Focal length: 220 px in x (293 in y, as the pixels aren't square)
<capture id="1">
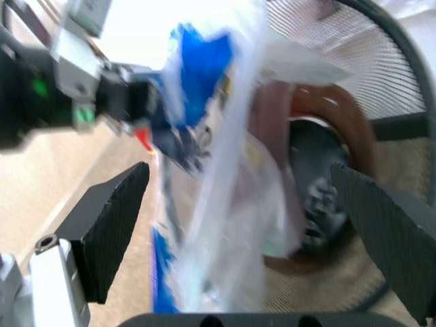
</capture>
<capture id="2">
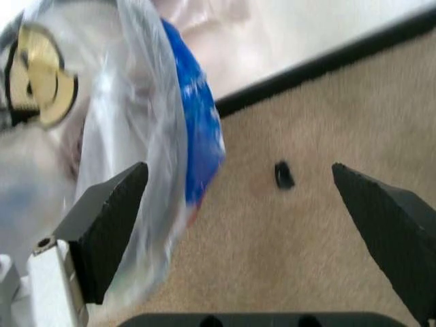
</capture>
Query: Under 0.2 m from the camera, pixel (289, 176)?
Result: No.
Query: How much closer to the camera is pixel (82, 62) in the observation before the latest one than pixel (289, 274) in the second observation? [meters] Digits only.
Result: 0.229
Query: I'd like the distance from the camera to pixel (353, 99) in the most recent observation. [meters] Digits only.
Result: 0.447
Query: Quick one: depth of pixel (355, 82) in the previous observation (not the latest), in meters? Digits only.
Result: 0.459
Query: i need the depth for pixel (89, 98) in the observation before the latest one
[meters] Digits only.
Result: 0.168
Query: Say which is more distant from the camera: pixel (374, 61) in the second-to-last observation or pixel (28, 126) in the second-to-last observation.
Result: pixel (374, 61) in the second-to-last observation
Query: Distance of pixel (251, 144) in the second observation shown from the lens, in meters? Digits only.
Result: 0.524
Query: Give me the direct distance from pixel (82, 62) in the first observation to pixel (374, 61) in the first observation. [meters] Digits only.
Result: 0.486
